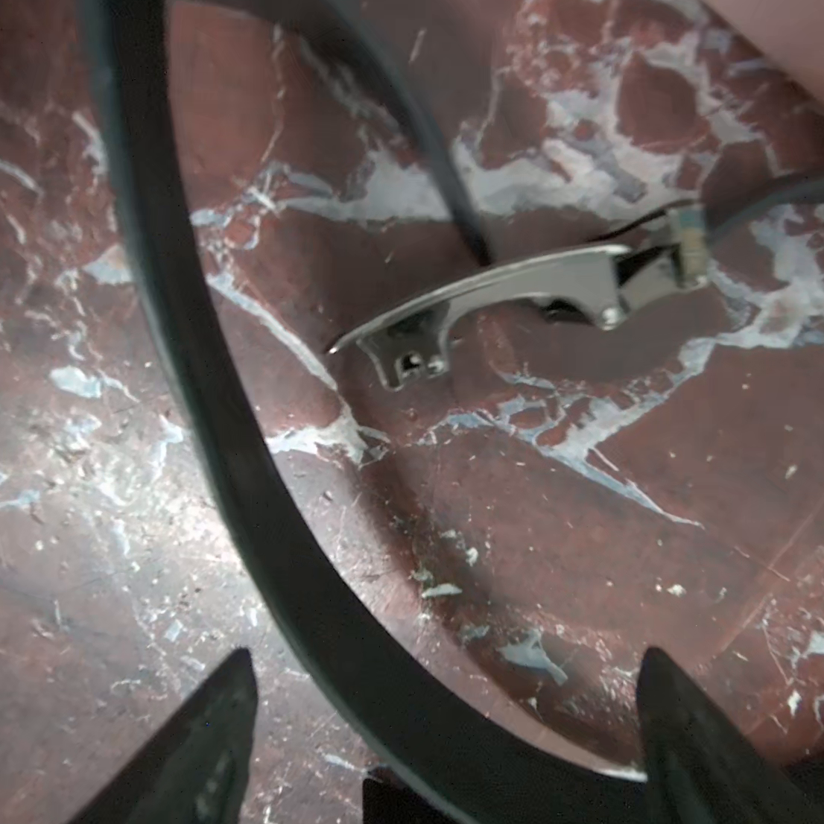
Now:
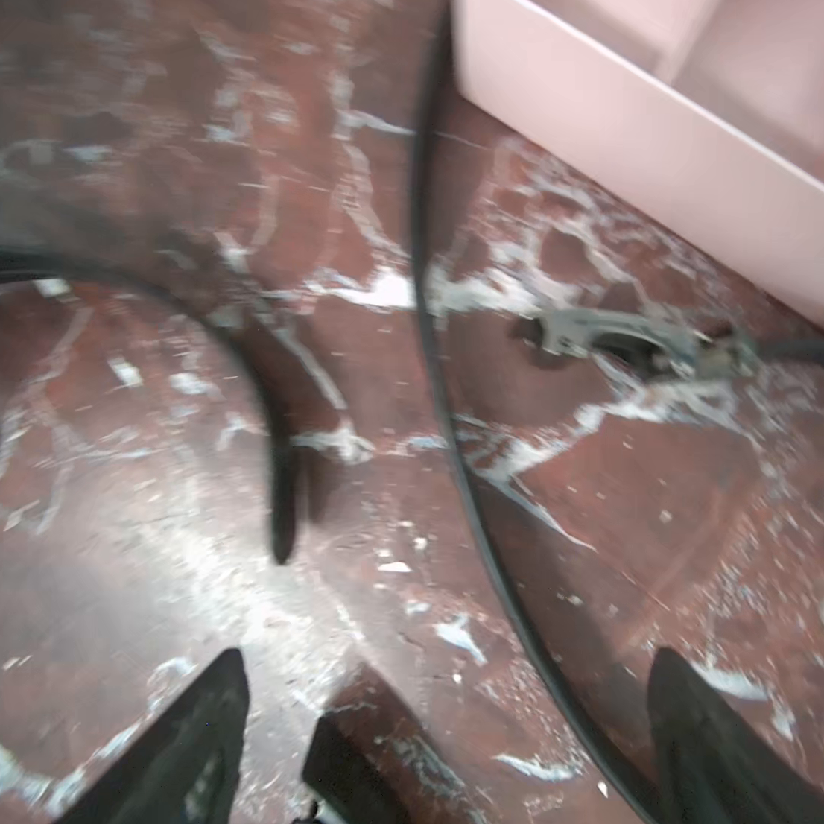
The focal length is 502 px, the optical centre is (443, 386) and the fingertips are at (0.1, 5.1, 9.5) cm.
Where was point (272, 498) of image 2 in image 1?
[241, 542]
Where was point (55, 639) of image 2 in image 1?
out of view
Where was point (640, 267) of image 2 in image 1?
[770, 116]
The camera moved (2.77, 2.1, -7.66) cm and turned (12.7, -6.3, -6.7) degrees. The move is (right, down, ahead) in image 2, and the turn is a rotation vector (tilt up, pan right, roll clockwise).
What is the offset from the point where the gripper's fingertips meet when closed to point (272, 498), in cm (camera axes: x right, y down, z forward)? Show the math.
Match in image 1: (241, 542)
Lens distortion: small
Without the rotation = (241, 542) rotated by (-12.7, 6.3, 6.7) degrees = (263, 642)
Parallax in y = 642 - 498 = 144 px
Pixels from centre = 642 - 386 = 256 px
Depth = (focal length * move down - pixels from centre * move ahead) / parallax = (502 * 2.1 - 256 * (-7.66)) / 144 = (1054.2 - (-1960.96)) / 144 = 3015.16 / 144 = 20.9 cm
Right of the camera ≈ -7.1 cm
Down from the camera ≈ 4.3 cm
From the fingertips = (right, down, depth) - fingertips = (-7.1, 4.3, 20.9) - (0.1, 5.1, 9.5) = (-7.2, -0.8, 11.4) cm
Between the fingers? no
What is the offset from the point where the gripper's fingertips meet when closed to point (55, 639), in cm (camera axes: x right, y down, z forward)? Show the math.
Match in image 1: out of view, so can't triangulate
Depth ≈ 22.4 cm
Right of the camera ≈ -17.4 cm
Down from the camera ≈ 10.6 cm
From the fingertips = (right, down, depth) - fingertips = (-17.4, 10.6, 22.4) - (0.1, 5.1, 9.5) = (-17.5, 5.5, 12.9) cm
Between the fingers? no
